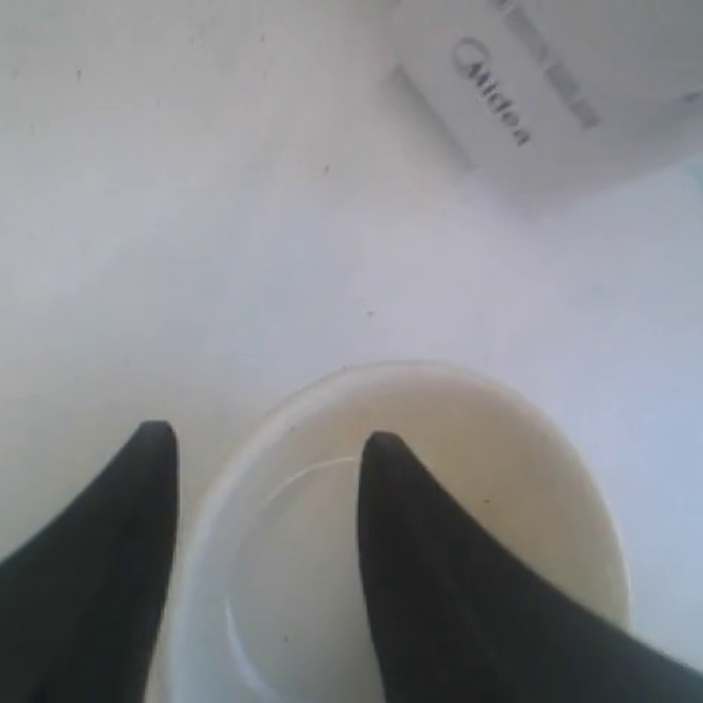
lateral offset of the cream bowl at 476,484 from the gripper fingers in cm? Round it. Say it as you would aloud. six centimetres right
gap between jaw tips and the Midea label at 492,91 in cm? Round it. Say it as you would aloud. sixteen centimetres
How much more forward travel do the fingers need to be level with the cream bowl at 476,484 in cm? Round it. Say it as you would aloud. nine centimetres
